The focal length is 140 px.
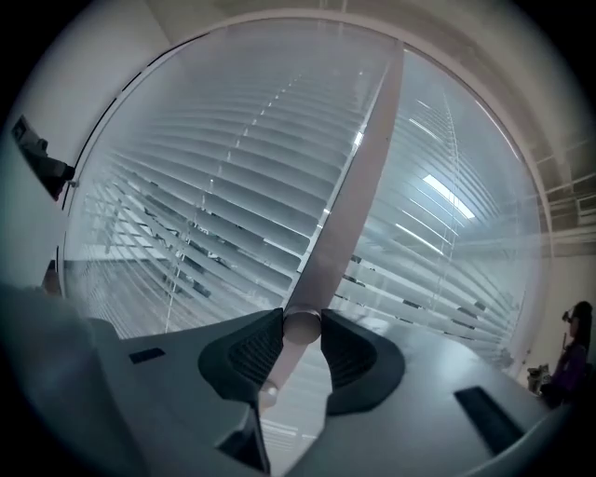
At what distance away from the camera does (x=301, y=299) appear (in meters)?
0.125

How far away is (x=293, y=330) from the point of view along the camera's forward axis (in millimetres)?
99

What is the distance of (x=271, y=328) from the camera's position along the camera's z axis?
0.275 ft

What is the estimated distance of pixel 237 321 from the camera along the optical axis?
0.072 meters

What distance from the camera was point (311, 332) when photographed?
0.326ft

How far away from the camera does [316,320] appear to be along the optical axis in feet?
0.324

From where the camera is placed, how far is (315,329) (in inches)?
3.90

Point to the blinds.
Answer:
(215, 205)
